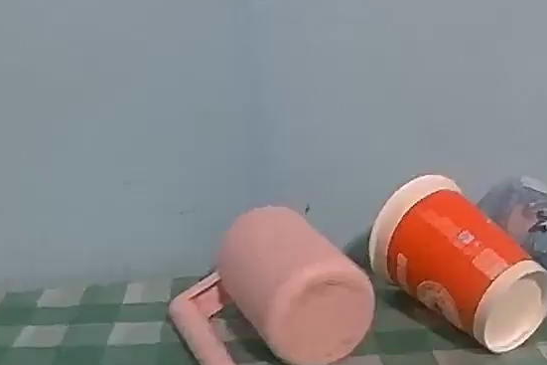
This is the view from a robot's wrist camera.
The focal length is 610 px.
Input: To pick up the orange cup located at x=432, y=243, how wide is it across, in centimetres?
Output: 6.9 centimetres wide.
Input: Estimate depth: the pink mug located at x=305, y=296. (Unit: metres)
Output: The pink mug located at x=305, y=296 sits about 0.342 metres away.
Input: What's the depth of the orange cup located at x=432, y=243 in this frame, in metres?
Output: It's 0.379 metres away.
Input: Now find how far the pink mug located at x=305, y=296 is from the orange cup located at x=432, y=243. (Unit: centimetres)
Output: 9.8 centimetres
